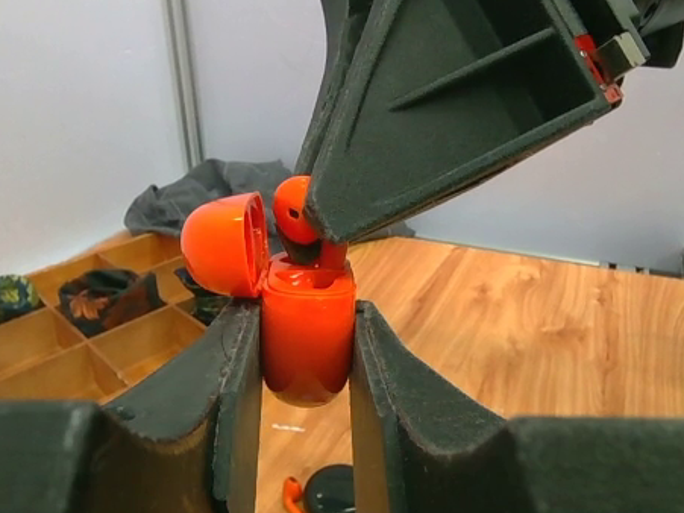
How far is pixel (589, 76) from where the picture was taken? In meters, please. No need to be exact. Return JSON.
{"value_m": 0.15}

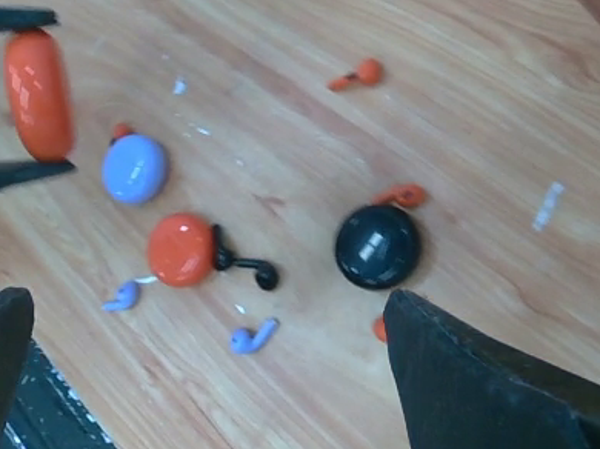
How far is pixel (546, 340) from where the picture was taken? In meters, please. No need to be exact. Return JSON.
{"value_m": 0.32}

